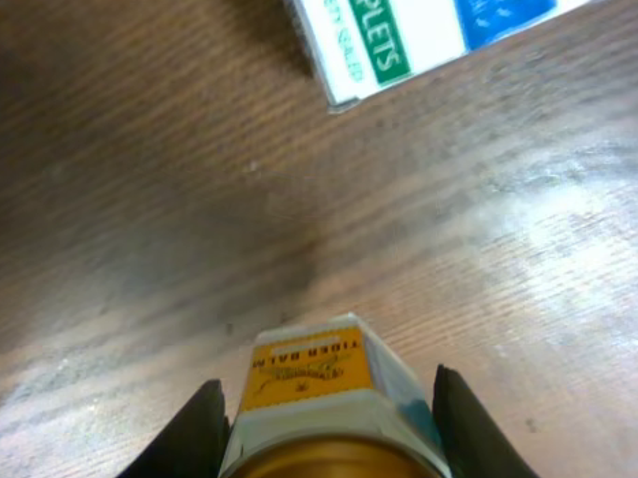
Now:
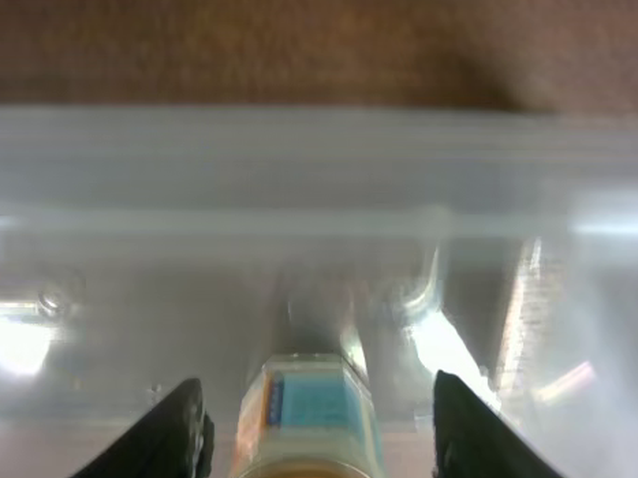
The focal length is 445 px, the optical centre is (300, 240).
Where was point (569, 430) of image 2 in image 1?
[94, 397]
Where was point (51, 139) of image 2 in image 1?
out of view
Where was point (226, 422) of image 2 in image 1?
out of view
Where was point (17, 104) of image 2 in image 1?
out of view
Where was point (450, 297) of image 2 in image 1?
out of view
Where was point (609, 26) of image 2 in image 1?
out of view
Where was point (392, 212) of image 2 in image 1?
out of view
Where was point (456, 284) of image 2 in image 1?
out of view
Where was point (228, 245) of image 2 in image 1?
out of view
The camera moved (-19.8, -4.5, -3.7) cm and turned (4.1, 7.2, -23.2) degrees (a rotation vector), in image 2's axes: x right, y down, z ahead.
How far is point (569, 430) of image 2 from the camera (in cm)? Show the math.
Same point in image 1: (94, 397)
Lens distortion: small
Corrected for the turn = (94, 397) rotated by (-4.1, -7.2, 23.2) degrees = (-41, 330)
Shift in x = -41 - 569 = -610 px
Pixels from centre = -41 - 300 = -341 px
Depth = (focal length * move right - pixels from centre * move ahead) / shift = (445 * (-19.8) - (-341) * (-3.7)) / (-610) = (-8811 - 1261.7) / (-610) = -10072.7 / (-610) = 16.5 cm
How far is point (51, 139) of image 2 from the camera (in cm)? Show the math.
Same point in image 1: out of view, so can't triangulate
Depth ~ 12.3 cm
